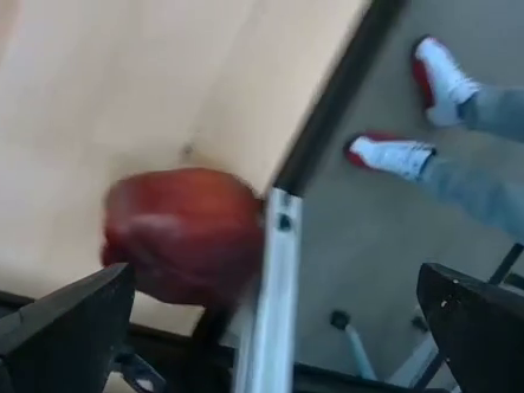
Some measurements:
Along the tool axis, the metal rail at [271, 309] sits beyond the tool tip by 0.06 m.
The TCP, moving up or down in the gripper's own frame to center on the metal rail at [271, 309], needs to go 0.05 m down.
